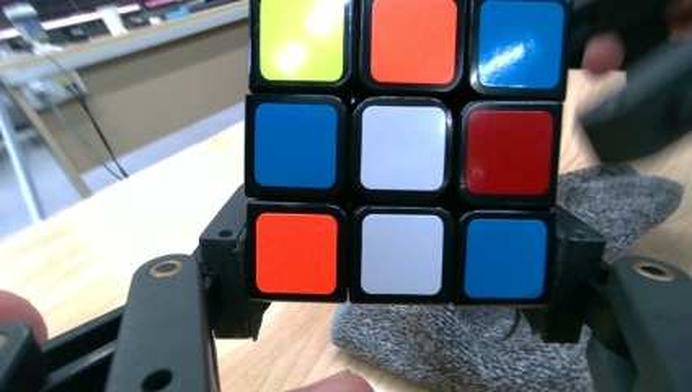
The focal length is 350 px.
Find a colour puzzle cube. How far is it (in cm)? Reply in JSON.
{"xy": [407, 93], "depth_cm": 7.1}
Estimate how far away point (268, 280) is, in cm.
7.5
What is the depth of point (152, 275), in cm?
7.0
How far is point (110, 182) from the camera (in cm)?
141.8
